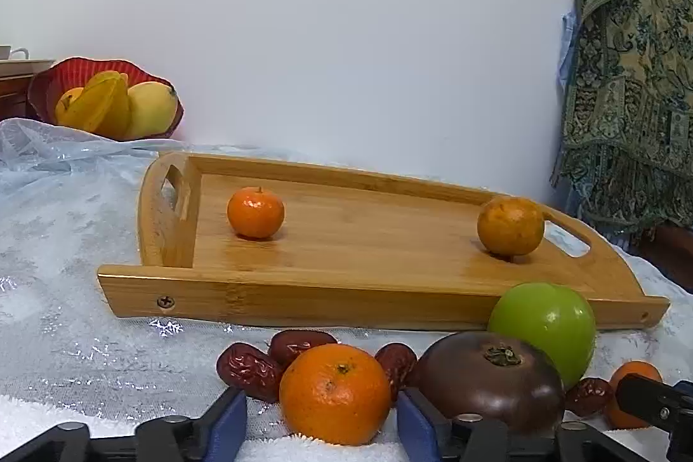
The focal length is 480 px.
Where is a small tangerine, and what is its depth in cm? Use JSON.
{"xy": [255, 212], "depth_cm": 29.1}
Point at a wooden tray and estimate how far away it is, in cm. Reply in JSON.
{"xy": [379, 289], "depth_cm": 22.9}
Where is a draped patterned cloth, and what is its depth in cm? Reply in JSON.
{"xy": [658, 73], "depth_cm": 70.6}
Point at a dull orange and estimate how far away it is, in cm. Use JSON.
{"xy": [510, 225], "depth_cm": 33.3}
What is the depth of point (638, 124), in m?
0.714
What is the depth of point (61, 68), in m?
0.546
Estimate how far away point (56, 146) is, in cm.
41.9
